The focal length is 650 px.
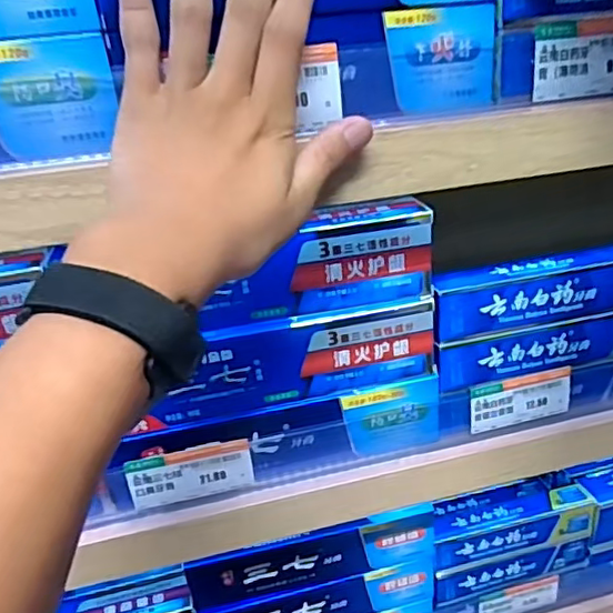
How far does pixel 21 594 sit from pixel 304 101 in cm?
26.5

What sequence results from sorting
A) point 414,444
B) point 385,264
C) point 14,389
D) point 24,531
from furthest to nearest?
point 414,444 → point 385,264 → point 14,389 → point 24,531

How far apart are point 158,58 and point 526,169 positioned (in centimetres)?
20.3

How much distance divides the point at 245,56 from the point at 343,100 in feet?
0.206

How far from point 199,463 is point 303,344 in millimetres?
106

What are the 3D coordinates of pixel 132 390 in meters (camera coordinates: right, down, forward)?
(-0.062, 0.031, 0.237)

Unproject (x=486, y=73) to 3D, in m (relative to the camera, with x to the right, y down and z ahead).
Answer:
(0.101, -0.127, 0.377)

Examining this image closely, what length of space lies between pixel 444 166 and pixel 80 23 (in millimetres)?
189

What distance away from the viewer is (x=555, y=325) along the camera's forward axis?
0.452m

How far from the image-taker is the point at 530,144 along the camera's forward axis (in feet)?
1.217

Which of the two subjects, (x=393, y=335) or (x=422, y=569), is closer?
(x=393, y=335)

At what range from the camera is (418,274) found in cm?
41.7

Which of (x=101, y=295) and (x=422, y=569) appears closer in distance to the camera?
(x=101, y=295)

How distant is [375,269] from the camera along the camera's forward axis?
411mm

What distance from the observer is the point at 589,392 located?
1.582ft

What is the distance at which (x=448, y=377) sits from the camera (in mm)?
446

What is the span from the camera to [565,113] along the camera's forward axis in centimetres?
36.8

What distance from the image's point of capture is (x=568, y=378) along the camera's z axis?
469 mm

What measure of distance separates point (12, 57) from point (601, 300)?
380mm

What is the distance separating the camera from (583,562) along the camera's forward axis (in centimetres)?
57.5

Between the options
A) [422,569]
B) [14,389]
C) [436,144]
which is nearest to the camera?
[14,389]

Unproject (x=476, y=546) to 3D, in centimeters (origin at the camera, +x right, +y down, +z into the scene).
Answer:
(14.9, 21.0, 53.3)
